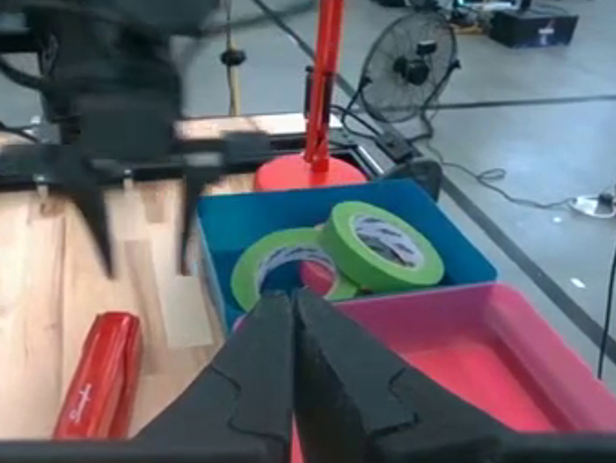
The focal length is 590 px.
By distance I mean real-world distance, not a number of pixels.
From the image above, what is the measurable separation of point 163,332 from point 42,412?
5.01 inches

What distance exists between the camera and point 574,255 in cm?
227.4

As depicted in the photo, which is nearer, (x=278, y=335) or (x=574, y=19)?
(x=278, y=335)

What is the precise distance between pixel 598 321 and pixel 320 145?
5.159ft

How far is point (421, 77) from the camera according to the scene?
2928 mm

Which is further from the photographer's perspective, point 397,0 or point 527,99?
point 397,0

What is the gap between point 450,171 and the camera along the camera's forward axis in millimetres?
2748

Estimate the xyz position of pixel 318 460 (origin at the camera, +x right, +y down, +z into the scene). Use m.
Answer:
(0.001, 0.032, 0.085)

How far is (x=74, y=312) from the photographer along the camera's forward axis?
54.9 cm

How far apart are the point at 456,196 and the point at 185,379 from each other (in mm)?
2199

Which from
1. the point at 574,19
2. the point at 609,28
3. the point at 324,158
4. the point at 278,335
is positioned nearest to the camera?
the point at 278,335

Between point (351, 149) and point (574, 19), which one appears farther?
point (574, 19)

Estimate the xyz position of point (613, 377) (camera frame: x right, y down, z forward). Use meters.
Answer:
(0.847, 0.409, 1.779)

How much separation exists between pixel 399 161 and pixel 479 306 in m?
0.271

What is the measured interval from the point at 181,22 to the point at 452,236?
0.386m

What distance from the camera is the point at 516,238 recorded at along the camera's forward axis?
2.333 meters

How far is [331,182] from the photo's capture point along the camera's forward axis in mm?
742

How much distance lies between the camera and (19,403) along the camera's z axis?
456mm

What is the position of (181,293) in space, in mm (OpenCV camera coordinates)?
(-128, 62, 587)

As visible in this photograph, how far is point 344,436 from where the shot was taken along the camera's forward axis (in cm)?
7.3

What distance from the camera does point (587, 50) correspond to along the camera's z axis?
14.634 ft

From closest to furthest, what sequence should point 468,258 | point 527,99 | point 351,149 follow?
point 468,258
point 351,149
point 527,99

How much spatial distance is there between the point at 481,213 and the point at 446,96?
4.207ft
